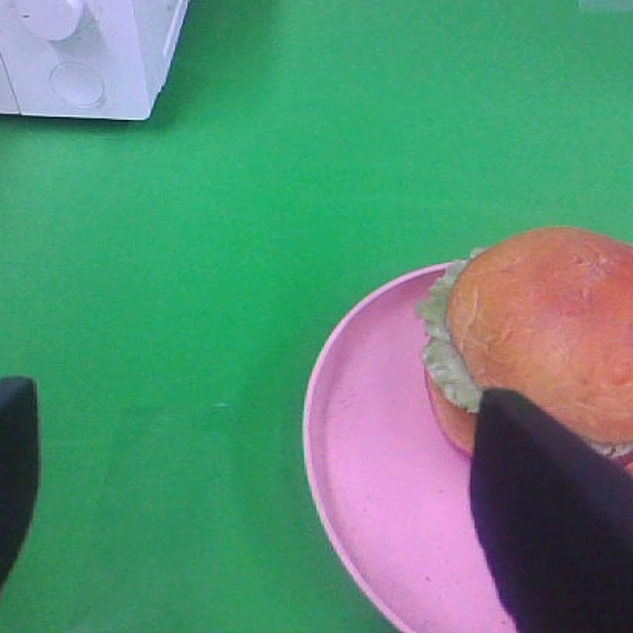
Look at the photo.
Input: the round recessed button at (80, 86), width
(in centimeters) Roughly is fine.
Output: Best guess: 3 centimetres.
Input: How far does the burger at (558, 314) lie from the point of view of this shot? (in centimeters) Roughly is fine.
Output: Maybe 31 centimetres.
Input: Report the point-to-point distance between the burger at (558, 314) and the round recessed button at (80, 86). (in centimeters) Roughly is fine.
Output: About 33 centimetres apart.
